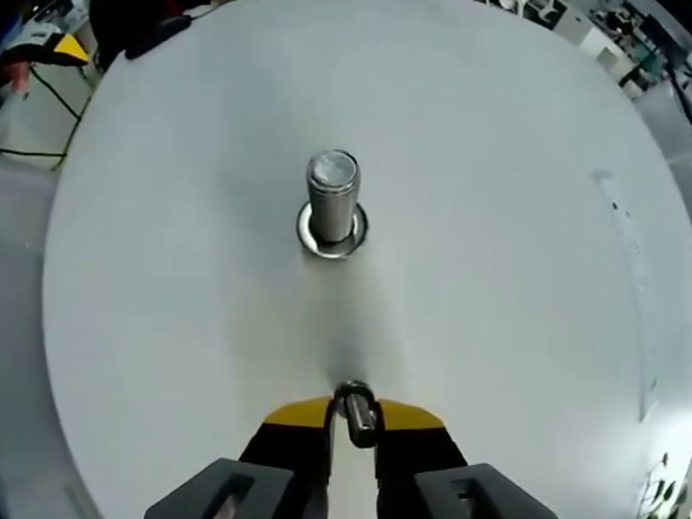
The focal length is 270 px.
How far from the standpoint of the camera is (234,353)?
0.435 feet

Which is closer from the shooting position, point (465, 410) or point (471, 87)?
point (465, 410)

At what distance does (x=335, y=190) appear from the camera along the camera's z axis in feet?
0.293

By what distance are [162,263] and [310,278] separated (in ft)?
0.317

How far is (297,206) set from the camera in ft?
0.516

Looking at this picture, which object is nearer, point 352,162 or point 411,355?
point 352,162

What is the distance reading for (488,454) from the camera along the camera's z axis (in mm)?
120

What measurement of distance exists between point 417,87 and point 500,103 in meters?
0.086

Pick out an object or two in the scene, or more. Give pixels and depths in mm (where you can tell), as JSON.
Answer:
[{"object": "upright bolt", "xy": [334, 201], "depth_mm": 96}, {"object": "washer", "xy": [356, 404]}]

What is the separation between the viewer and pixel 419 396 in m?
0.131

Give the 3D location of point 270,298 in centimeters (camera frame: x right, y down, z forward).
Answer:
(-4.1, 2.1, 14.2)

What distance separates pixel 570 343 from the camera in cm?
14.1

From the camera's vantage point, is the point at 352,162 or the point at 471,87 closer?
the point at 352,162

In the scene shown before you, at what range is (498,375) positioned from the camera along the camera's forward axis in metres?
0.135

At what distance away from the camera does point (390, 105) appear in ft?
0.607

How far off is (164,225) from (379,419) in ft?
0.553

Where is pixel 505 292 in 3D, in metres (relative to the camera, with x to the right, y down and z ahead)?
(0.099, 0.019, 0.149)

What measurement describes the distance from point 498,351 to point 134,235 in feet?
0.825
